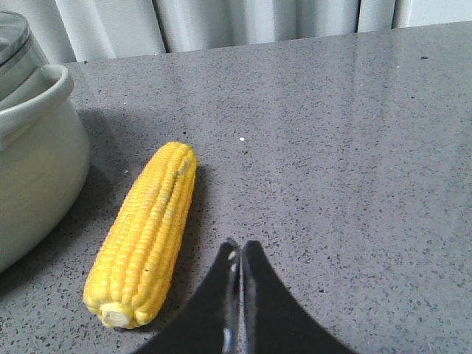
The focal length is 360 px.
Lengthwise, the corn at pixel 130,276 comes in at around 0.150 m.
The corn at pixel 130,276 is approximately 0.045 m in width.
